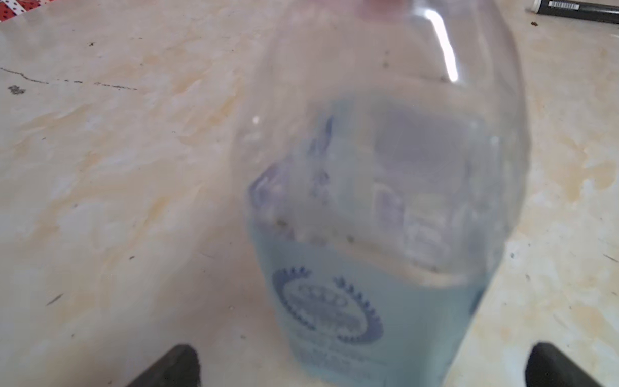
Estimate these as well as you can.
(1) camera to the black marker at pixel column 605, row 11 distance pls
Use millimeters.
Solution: Approximately 294mm
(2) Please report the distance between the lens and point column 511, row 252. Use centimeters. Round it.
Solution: Approximately 16cm
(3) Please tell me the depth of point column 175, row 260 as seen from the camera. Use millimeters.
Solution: Approximately 189mm
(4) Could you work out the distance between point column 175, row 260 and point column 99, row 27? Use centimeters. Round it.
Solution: Approximately 33cm
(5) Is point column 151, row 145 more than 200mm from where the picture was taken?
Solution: Yes
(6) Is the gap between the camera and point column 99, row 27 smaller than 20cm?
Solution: No
